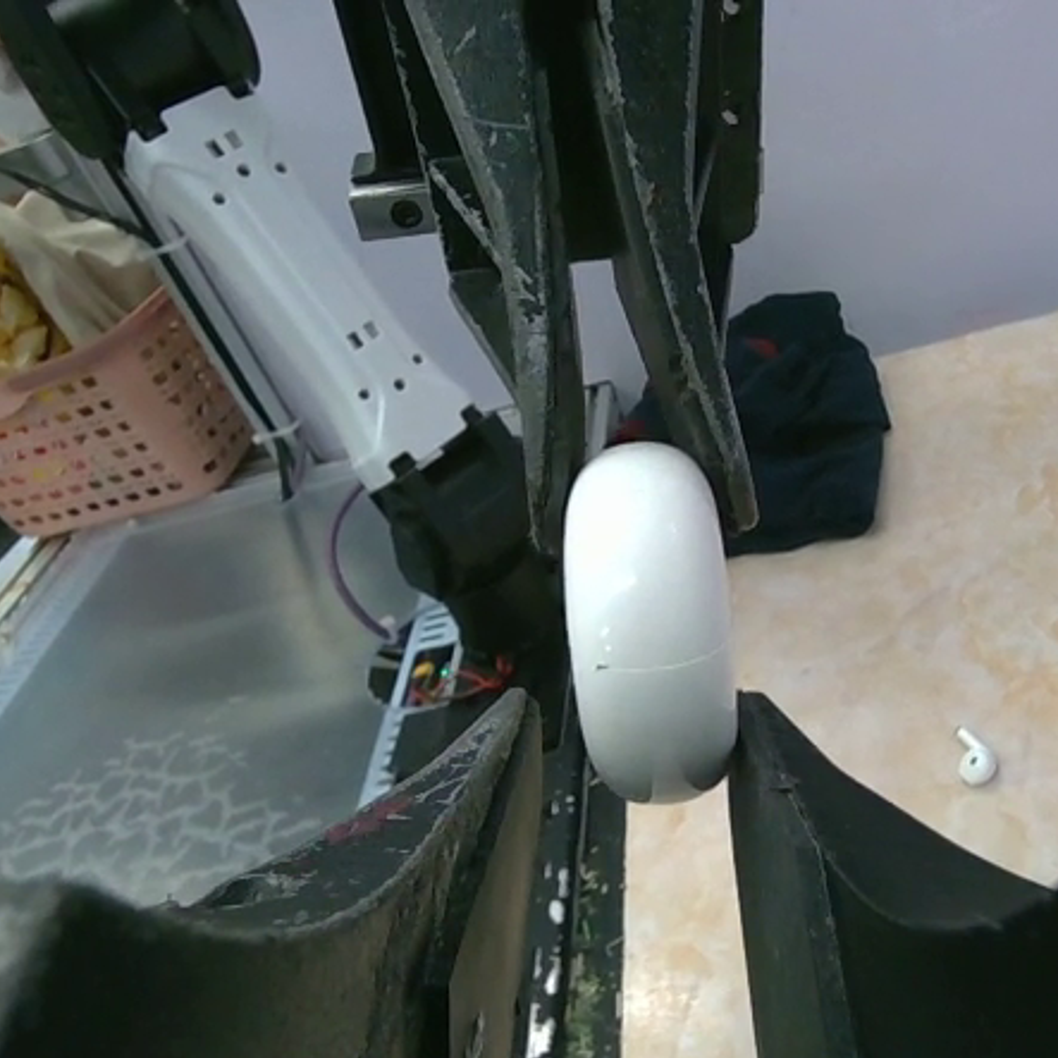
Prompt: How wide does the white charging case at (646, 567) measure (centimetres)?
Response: 1.9cm

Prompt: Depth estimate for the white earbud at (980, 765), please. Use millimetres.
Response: 425mm

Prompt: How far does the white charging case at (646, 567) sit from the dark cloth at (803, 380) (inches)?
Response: 21.4in

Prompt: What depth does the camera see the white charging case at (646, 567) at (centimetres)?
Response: 10.8cm

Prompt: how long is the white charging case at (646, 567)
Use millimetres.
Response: 46mm

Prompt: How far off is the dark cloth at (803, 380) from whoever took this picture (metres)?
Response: 0.626m

